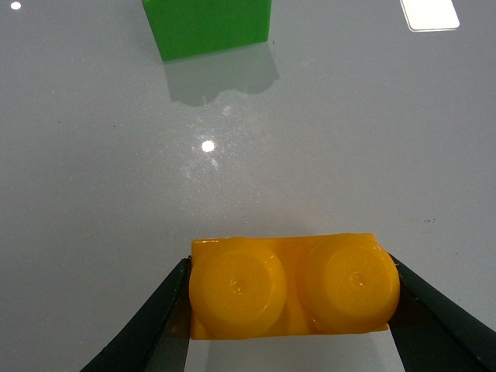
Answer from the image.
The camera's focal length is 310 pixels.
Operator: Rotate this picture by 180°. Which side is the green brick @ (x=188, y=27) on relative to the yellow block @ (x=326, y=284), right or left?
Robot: Right.
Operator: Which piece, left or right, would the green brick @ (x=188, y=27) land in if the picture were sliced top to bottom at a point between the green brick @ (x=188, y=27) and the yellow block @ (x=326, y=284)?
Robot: Left.
